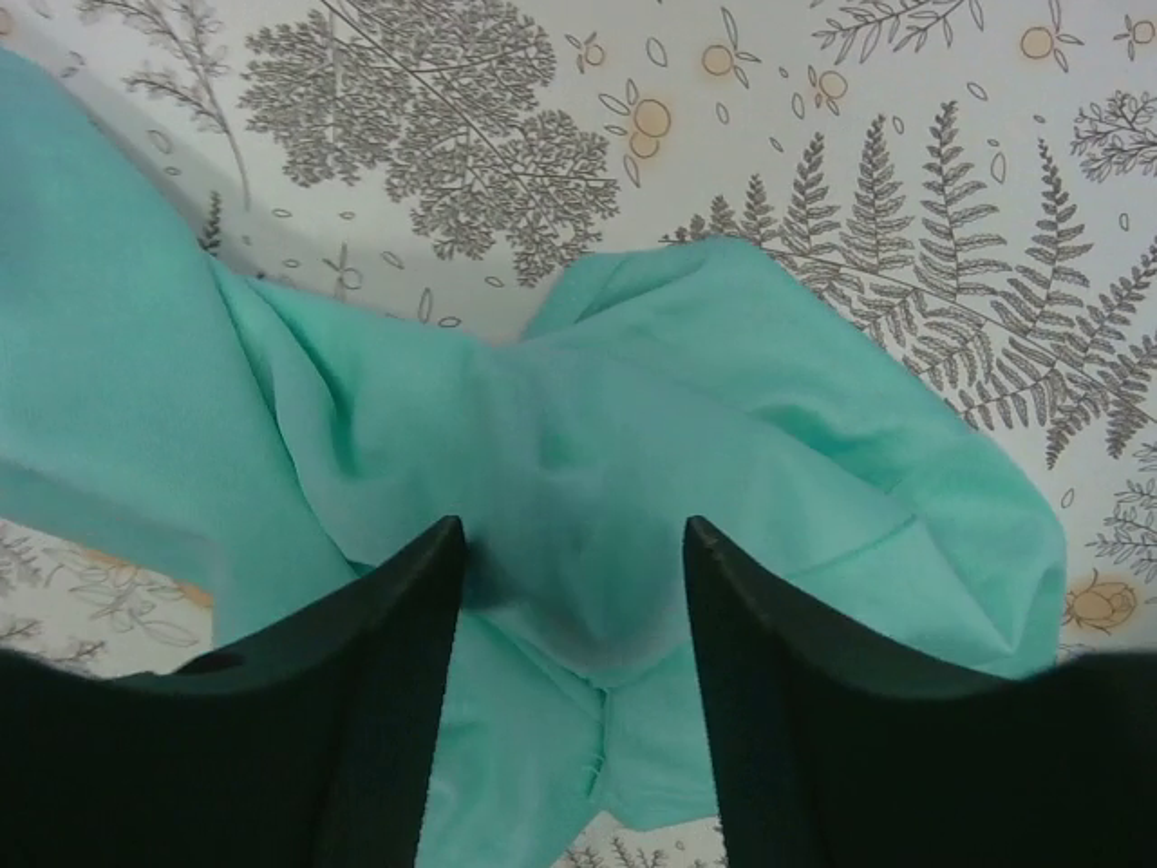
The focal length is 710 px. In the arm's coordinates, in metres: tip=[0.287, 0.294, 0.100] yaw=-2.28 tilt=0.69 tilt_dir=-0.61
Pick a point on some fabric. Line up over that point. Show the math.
Fabric: at (275, 433)
Going straight down, the gripper lands at: (586, 489)
Offset right in the image: about -0.082 m
Offset up in the image: about 0.014 m
Image right, in the arm's axes = (cos(yaw), sin(yaw)) = (cos(-2.28), sin(-2.28)) = (-0.651, -0.759)
Image up, in the arm's axes = (-sin(yaw), cos(yaw)) = (0.759, -0.651)
Move = offset right * image right + offset up * image up = -0.082 * (-0.651, -0.759) + 0.014 * (0.759, -0.651) = (0.064, 0.053) m
Target = tip + move = (0.287, 0.294) + (0.064, 0.053) = (0.351, 0.347) m
Length of the move = sqrt(0.064^2 + 0.053^2) = 0.083 m
Lined up to begin with (within 0.02 m)? 0.083 >= 0.02, so no
